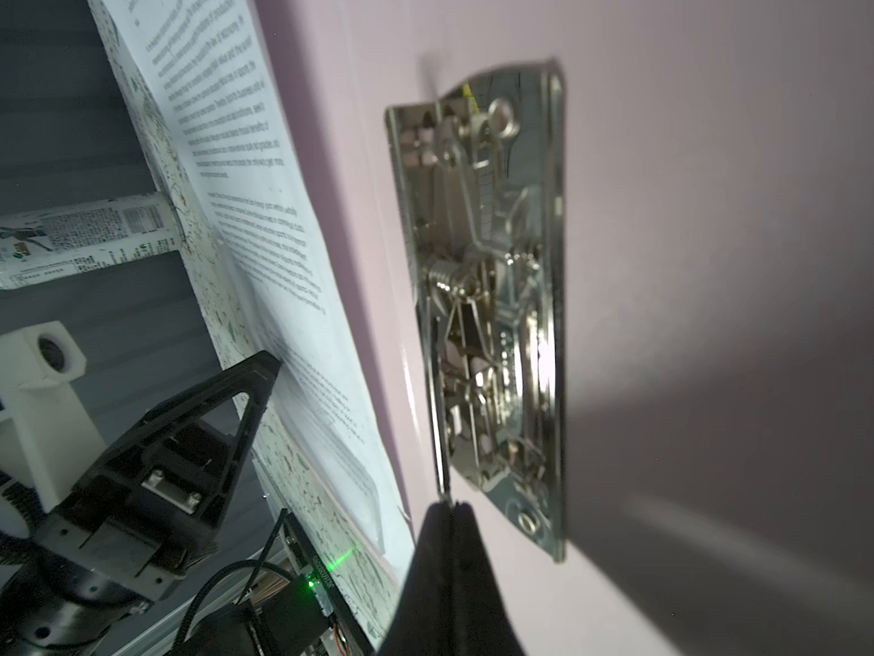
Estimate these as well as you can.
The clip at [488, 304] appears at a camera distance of 7.9 cm.
